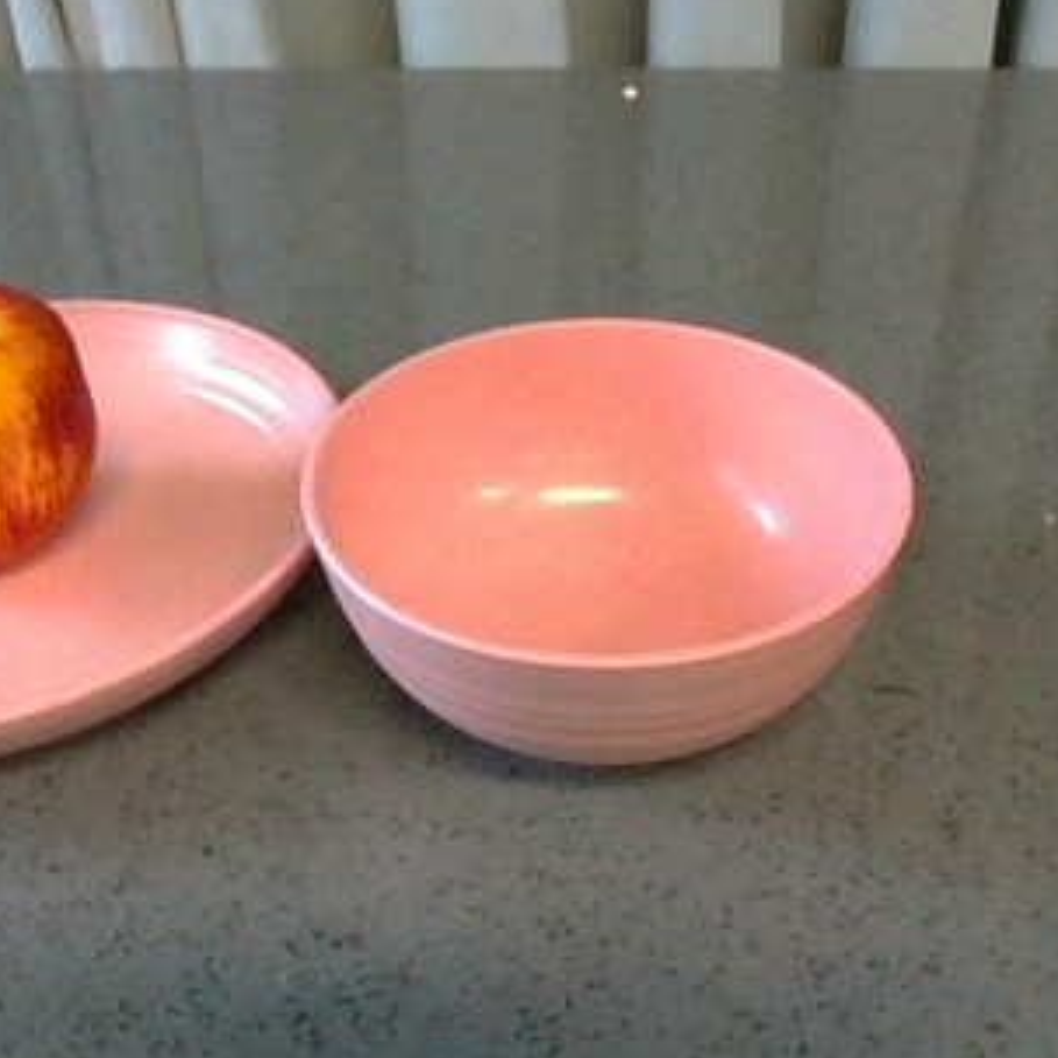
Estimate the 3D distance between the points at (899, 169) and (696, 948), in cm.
42.4
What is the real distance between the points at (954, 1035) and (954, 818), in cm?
5.3
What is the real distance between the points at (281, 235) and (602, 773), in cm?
32.0
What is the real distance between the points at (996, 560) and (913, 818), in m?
0.103
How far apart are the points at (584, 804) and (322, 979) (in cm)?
6.7
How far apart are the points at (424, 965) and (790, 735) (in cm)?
9.9
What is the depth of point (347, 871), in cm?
28.1
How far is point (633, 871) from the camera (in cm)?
28.2
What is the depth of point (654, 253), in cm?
53.5
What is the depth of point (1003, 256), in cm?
53.3
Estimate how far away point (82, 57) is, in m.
0.705
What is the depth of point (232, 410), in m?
0.415
